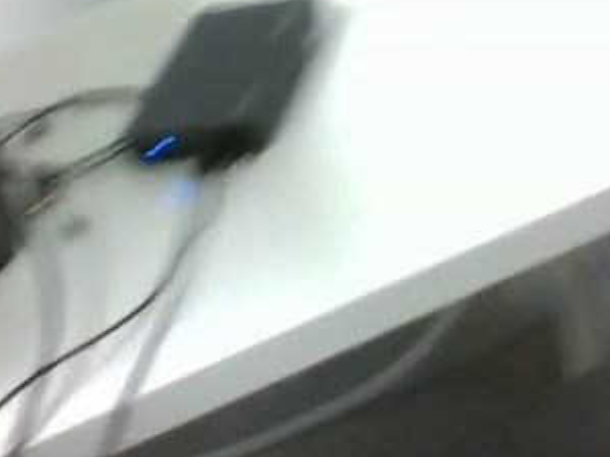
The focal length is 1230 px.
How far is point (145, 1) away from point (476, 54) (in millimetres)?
413

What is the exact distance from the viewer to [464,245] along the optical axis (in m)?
0.795

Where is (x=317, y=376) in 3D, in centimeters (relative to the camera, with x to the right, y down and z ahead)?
(0.8, 9.7, 81.2)

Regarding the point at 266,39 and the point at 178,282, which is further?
the point at 266,39

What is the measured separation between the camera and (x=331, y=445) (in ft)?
2.586

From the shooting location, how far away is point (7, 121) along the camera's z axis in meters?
1.126

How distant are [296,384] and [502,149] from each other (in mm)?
216

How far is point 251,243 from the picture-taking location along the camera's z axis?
864mm

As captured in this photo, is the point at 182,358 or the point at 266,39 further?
the point at 266,39

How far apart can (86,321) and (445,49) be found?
13.99 inches

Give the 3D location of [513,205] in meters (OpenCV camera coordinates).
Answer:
(0.135, -0.015, 0.813)

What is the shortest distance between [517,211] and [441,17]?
0.266 m

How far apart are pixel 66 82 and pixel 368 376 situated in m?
0.481

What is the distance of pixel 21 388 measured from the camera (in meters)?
0.810

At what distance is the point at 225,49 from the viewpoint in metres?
1.031

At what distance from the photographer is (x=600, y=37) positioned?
920 millimetres

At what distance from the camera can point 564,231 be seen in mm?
803

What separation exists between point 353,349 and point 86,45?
1.728ft

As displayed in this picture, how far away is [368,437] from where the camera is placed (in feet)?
2.604

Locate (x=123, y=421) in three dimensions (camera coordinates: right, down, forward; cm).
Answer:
(-11.5, 12.2, 78.0)
